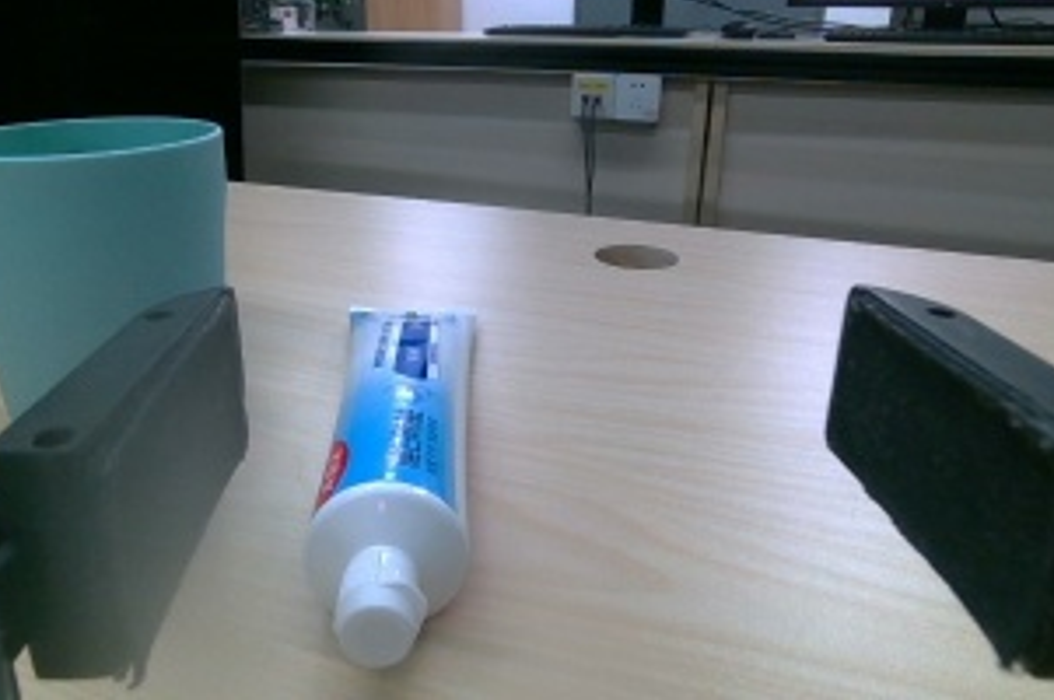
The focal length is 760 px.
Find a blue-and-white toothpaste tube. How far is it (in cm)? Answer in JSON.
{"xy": [386, 551], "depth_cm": 16.4}
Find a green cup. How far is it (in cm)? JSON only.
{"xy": [78, 201], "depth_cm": 20.7}
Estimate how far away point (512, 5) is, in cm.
388.7
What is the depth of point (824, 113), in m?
1.34
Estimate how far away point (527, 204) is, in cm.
156.4
